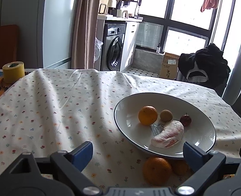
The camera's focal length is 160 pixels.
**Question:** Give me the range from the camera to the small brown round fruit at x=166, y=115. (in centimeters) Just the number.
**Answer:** 33.3

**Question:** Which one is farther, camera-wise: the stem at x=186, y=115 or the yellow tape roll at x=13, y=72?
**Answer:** yellow tape roll

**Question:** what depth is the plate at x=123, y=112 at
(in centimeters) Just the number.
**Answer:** 31.9

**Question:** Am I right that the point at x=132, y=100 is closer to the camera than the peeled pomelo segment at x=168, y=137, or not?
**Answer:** No.

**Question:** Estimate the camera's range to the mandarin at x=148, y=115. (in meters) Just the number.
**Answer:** 0.309

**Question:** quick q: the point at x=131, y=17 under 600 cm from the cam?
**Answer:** Yes.

